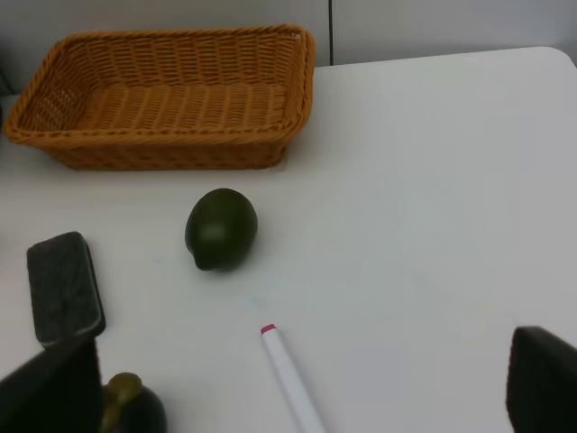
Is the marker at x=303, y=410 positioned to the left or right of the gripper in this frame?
right

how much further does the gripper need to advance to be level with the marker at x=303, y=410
192 mm

